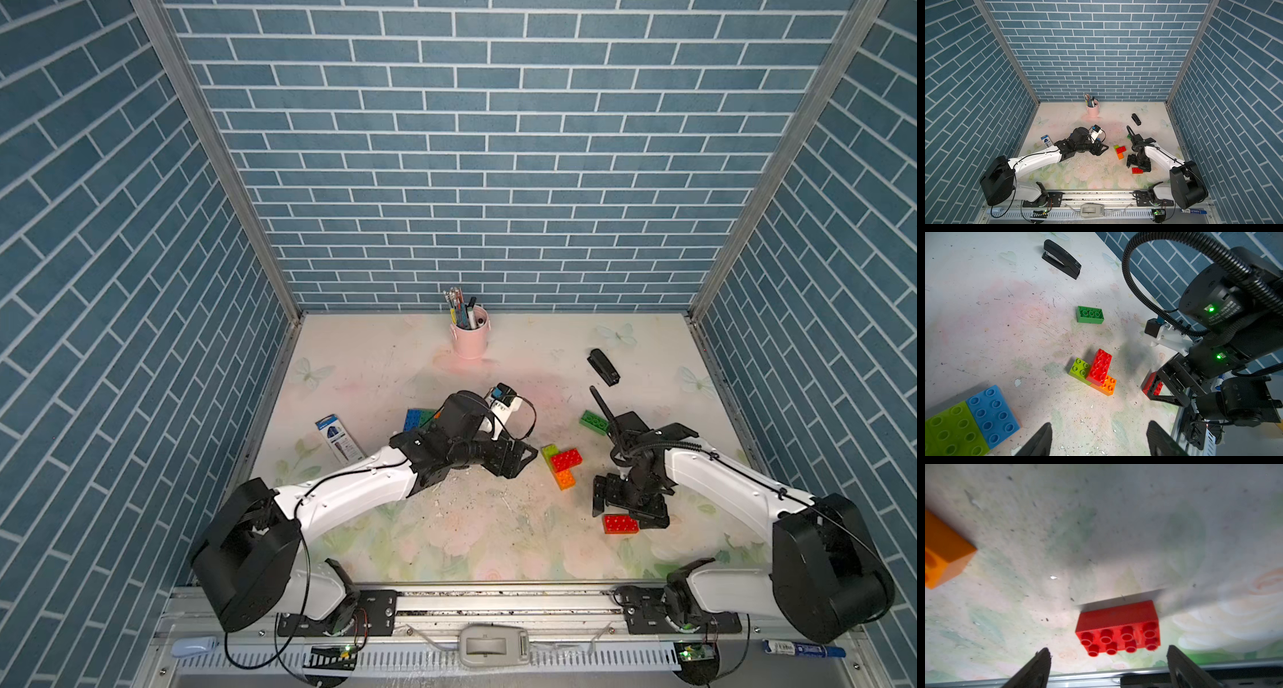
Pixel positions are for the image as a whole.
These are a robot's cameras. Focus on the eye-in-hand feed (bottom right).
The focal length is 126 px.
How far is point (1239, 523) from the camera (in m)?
0.068
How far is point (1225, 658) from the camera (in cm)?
13.9
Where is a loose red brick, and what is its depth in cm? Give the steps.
Position in the image: (1118, 628)
Opposite edges: (1078, 638), (1158, 624)
Apparent span = sqrt((1158 - 1078)^2 + (638 - 624)^2) = 81 px
Real span: about 6.1 cm
Distance from the camera = focal length * real span / apparent span = 126 * 6.1 / 81 = 9.5 cm
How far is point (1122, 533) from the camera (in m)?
0.075
